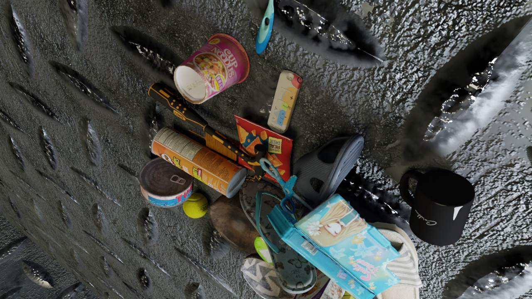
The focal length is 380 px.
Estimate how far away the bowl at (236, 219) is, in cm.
90.4
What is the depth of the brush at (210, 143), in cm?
83.7
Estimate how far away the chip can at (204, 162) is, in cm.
86.3
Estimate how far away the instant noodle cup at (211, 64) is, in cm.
65.8
